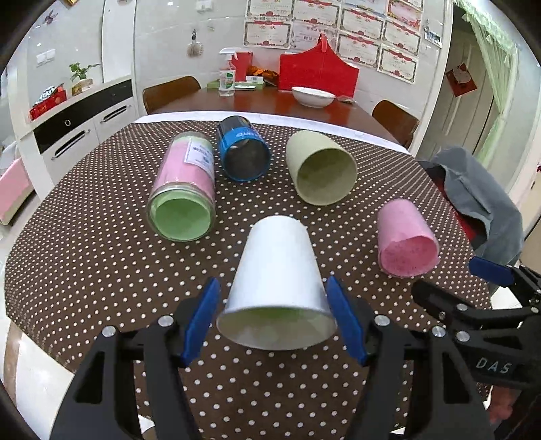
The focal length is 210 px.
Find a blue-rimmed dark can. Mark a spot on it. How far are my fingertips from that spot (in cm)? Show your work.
Where the fingertips would meet: at (271, 281), depth ≈ 13.1 cm
Blue-rimmed dark can: at (243, 152), depth ≈ 26.2 cm
Ahead = object depth - fingertip depth = 26.2 - 13.1 = 13.1 cm
Right of the fingertips ≈ -3.7 cm
Down from the fingertips ≈ -13.3 cm
Straight-line distance = √(ahead² + right² + down²) = √(13.1² + (-3.7)² + (-13.3)²) = 19.0 cm
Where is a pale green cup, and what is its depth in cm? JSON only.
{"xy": [321, 169], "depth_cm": 26.6}
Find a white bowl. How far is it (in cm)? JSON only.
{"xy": [312, 96], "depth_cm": 61.1}
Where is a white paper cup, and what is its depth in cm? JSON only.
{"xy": [277, 270], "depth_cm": 11.0}
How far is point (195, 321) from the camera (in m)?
0.076
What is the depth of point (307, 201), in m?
0.250
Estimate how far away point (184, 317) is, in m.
0.076
